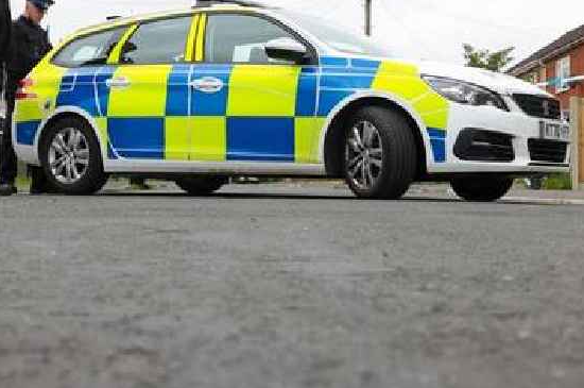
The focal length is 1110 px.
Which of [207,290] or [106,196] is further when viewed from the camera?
[106,196]

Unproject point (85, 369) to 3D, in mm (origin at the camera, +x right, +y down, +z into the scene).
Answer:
(-371, 315, 1996)

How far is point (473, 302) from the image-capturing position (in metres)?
2.81

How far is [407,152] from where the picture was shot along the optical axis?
299 inches

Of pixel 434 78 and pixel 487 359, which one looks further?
pixel 434 78

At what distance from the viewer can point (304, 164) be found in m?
8.03

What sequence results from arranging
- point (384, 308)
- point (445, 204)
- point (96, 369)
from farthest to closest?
point (445, 204), point (384, 308), point (96, 369)

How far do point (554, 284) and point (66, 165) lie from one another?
6325mm

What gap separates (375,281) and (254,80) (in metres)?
5.07

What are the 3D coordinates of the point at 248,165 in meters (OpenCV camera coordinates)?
(-0.32, -0.21, 8.24)

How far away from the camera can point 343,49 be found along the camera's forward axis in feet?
26.6

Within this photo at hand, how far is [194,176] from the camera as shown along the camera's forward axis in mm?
8952

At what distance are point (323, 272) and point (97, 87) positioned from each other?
5759mm

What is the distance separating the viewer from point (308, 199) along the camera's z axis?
8.30m

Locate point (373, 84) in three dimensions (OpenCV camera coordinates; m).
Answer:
(0.56, -0.76, 7.71)

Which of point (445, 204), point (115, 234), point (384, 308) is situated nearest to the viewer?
point (384, 308)

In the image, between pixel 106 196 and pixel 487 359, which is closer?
pixel 487 359

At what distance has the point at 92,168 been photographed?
8823 mm

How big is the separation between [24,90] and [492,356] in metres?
7.68

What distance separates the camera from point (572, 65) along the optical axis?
37.1 metres

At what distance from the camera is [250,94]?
8147 mm

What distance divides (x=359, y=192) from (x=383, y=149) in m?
0.41

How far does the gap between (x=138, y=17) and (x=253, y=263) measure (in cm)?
580
